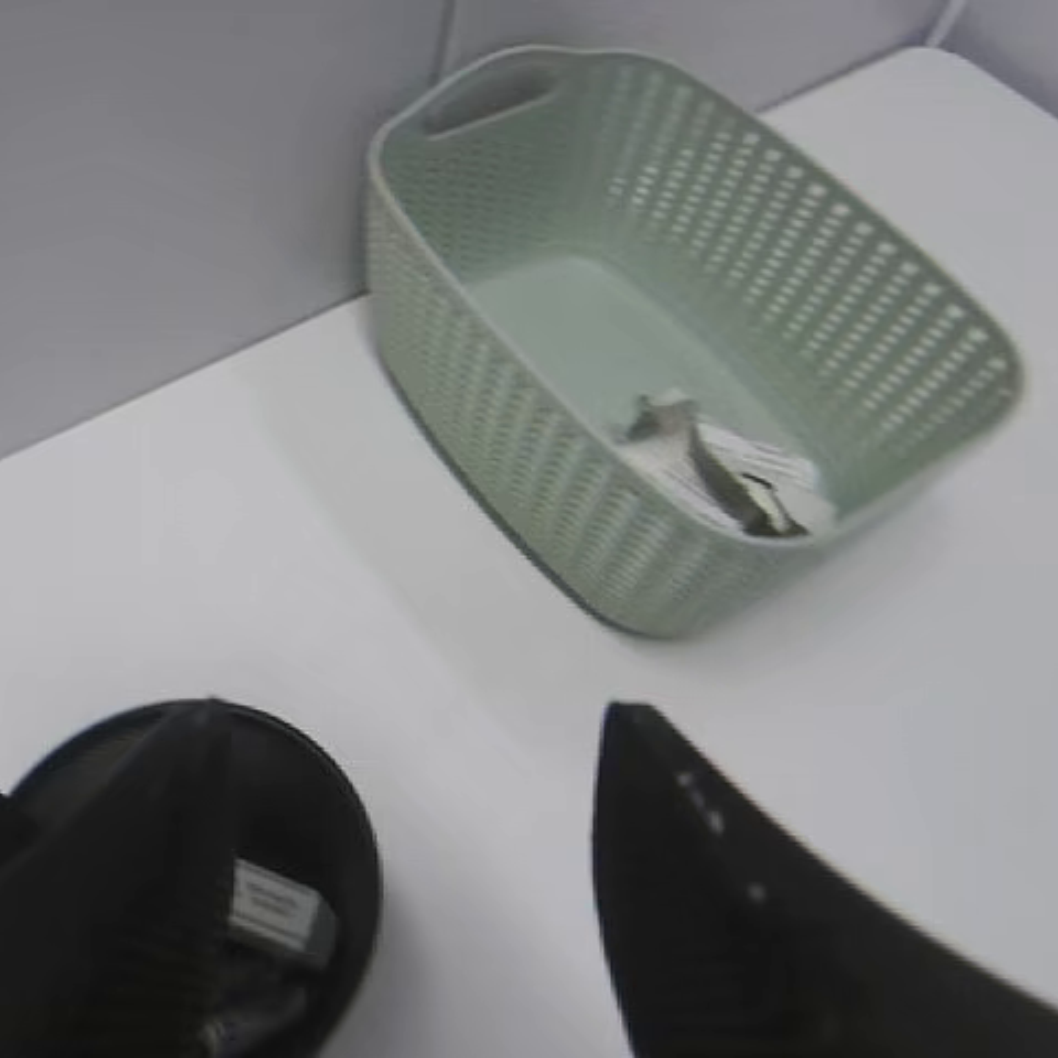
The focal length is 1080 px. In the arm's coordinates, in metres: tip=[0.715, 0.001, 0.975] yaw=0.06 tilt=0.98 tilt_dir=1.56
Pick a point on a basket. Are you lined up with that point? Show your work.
Basket: at (598, 241)
Where the gripper would land, going straight down: (341, 973)
Error right in the picture ≈ 0.105 m
Error up in the picture ≈ 0.310 m
Picture right, in the arm's axes = (cos(yaw), sin(yaw)) = (cos(0.06), sin(0.06)) = (0.998, 0.060)
Picture up, in the arm's axes = (-sin(yaw), cos(yaw)) = (-0.060, 0.998)
Move = error right * picture right + error up * picture up = 0.105 * (0.998, 0.060) + 0.310 * (-0.060, 0.998) = (0.086, 0.316) m
New position = tip + move = (0.715, 0.001) + (0.086, 0.316) = (0.801, 0.317) m
Distance to move = sqrt(0.086^2 + 0.316^2) = 0.327 m
Lined up (within 0.02 m)? 0.327 >= 0.02, so no
